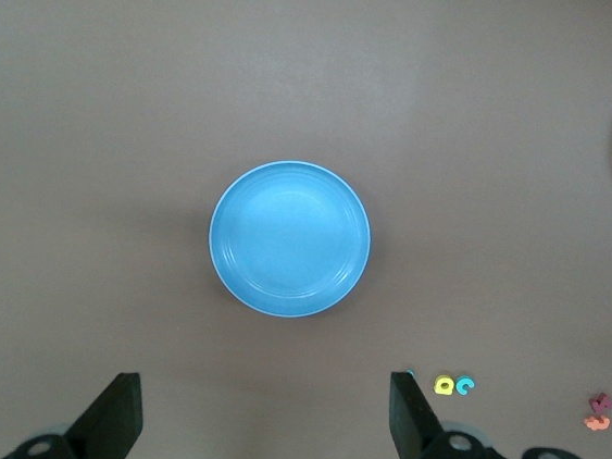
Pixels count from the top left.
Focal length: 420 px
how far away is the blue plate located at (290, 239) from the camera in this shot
Approx. 53.8 centimetres
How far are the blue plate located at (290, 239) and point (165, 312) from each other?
Approx. 19.6 centimetres
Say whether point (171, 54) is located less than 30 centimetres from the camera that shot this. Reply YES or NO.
NO
